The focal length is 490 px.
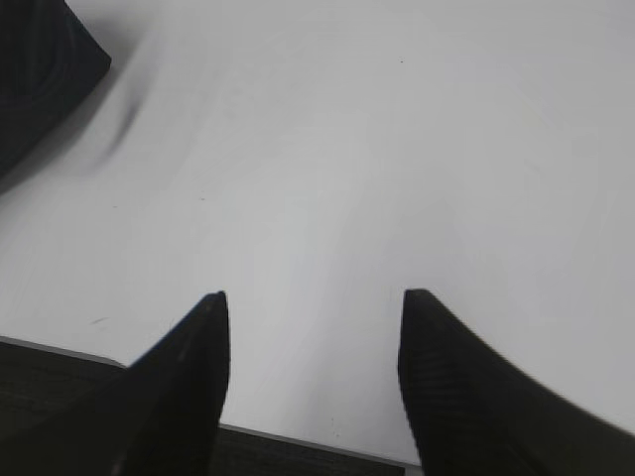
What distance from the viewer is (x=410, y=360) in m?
0.112

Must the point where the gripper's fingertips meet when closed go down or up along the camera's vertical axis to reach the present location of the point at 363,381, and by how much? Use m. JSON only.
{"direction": "down", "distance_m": 0.085}

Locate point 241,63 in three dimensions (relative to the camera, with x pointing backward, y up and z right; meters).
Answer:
(-0.513, 0.164, -0.082)

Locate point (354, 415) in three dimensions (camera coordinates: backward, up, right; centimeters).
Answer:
(-32.0, -12.8, 2.3)

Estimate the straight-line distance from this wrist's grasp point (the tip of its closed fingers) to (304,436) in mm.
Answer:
223

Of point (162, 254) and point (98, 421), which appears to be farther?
point (162, 254)

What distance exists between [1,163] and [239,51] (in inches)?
9.92

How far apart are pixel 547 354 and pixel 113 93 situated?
1.458ft

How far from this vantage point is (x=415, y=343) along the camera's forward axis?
0.349 ft

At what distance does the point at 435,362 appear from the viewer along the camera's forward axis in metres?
0.094

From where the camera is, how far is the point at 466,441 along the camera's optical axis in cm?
7.7

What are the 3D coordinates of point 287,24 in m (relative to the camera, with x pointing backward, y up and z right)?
(-0.553, 0.221, -0.037)

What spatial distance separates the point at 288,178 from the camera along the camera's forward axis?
16.95 inches

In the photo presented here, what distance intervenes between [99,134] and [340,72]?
0.244 metres

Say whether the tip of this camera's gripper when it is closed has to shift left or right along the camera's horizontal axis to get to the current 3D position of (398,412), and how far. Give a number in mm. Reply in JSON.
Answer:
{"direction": "right", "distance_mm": 53}

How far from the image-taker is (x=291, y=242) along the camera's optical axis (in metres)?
0.393

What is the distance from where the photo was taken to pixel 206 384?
9.6 centimetres

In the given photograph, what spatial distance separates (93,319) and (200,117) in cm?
21.1

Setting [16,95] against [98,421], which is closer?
[98,421]

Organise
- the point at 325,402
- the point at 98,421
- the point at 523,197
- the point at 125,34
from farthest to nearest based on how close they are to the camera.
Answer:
1. the point at 125,34
2. the point at 523,197
3. the point at 325,402
4. the point at 98,421

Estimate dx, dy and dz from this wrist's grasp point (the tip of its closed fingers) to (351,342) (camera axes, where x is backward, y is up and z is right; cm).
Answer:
(-22.7, -6.2, 2.4)

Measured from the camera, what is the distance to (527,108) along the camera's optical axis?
486 millimetres

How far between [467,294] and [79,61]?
38.5 centimetres

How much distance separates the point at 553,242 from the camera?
15.70 inches

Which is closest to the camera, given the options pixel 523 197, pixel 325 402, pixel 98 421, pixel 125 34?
pixel 98 421

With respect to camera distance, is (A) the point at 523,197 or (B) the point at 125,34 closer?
(A) the point at 523,197

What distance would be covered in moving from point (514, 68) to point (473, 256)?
244 mm
